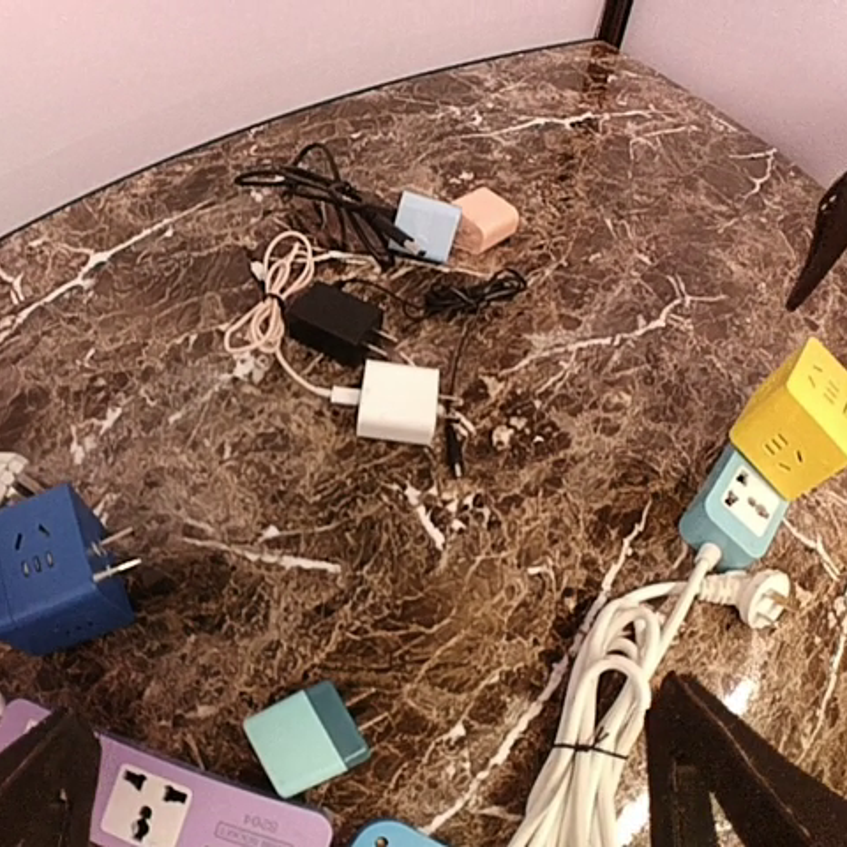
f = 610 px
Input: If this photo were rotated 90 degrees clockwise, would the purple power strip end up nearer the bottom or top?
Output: top
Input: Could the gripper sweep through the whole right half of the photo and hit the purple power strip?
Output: no
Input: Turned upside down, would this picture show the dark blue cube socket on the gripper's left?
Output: no
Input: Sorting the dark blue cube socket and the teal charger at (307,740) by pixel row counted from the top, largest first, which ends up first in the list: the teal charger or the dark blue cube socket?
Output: the teal charger
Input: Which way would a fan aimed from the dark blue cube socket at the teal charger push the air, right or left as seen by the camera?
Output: right
